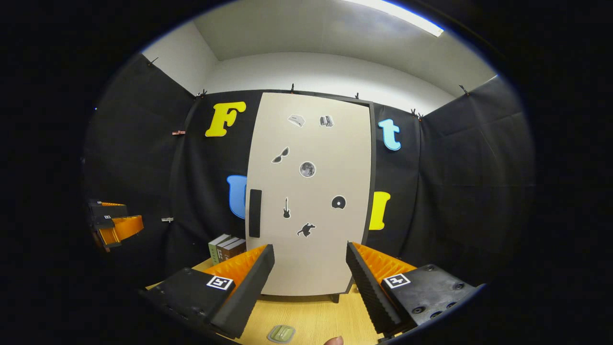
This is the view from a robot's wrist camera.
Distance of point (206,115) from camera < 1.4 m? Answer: yes
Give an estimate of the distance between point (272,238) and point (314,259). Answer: Looks like 0.154 m.
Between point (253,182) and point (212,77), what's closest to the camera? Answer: Looks like point (253,182).
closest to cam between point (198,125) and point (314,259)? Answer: Point (314,259) is closer to the camera.
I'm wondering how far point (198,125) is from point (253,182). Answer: My estimate is 0.859 m.
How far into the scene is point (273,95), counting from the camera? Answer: Roughly 0.429 m.
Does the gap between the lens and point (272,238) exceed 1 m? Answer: no
